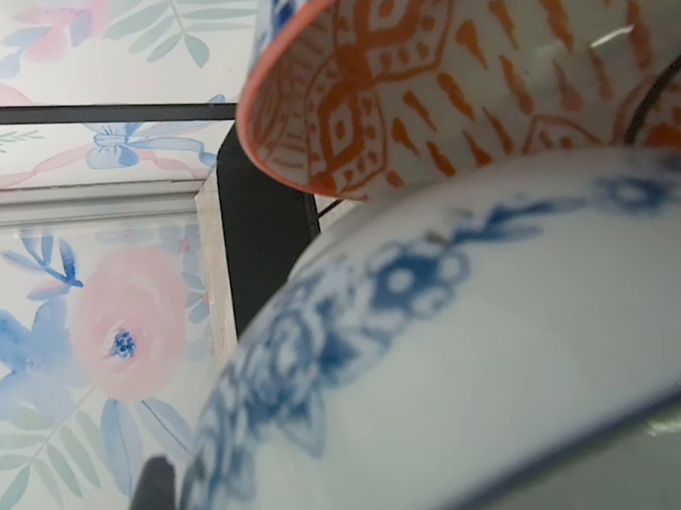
Prompt: What's the distance from my viewpoint to the surface at (242,99)?
Response: 8.8 centimeters.

Prompt: Where along the depth axis is the surface at (460,41), counting from the camera?
Response: Estimated at 15.5 centimeters.

Prompt: What's the depth to the surface at (185,190)?
Response: The depth is 61.7 centimeters.

Prompt: quick check: the surface at (211,4) or the surface at (634,76) closer to cam?
Response: It's the surface at (634,76).

